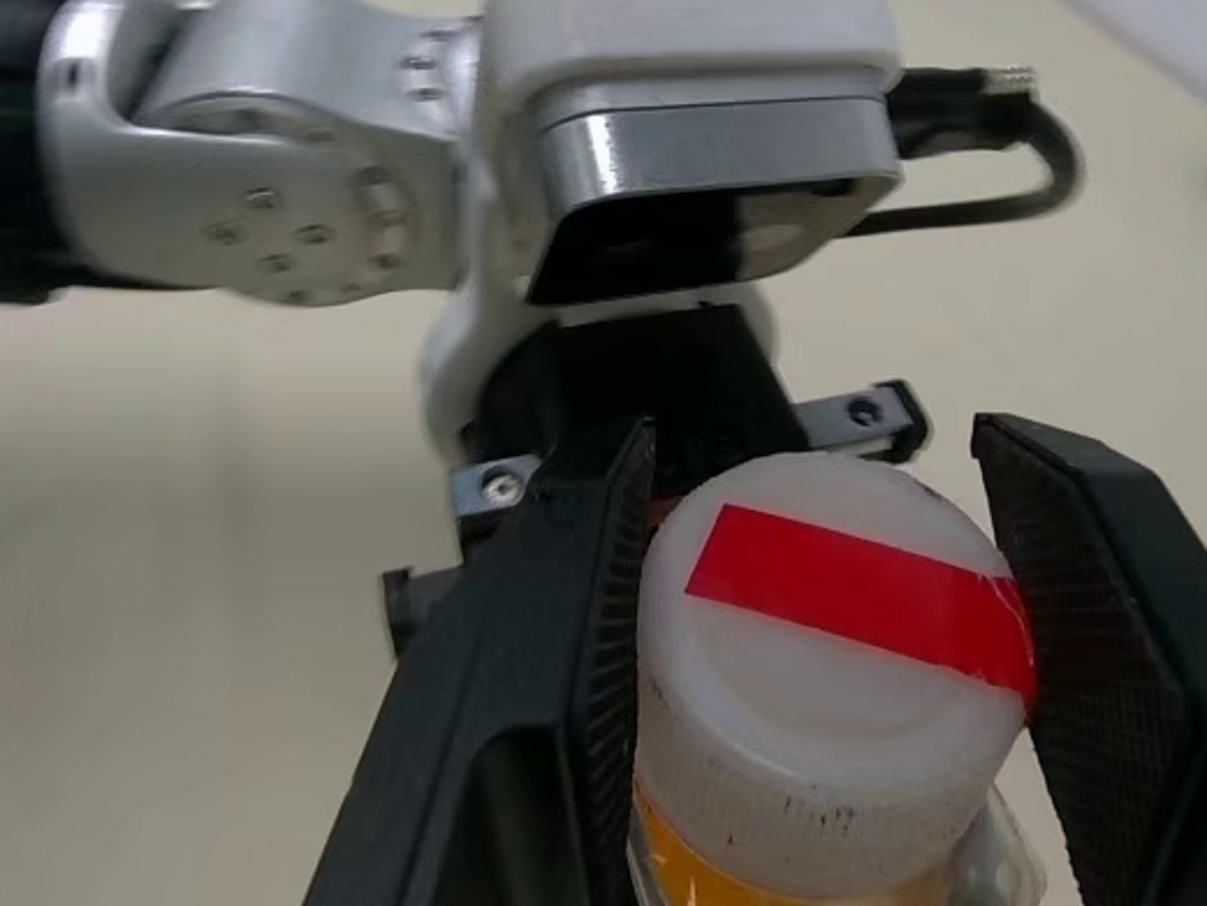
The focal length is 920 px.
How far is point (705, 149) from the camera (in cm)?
9.8
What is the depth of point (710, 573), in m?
0.086
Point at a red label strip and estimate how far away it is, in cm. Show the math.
Pixel: (835, 582)
Edges: (707, 540), (1030, 646)
Size in the image = √((1030 - 707)² + (646 - 540)²) = 340 px
Actual size ≈ 3.1 cm
Depth = focal length · actual size / size in the image = 920 · 3.1 / 340 = 8.4 cm
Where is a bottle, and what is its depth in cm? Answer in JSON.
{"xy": [835, 652], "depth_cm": 8.1}
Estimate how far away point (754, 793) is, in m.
0.076
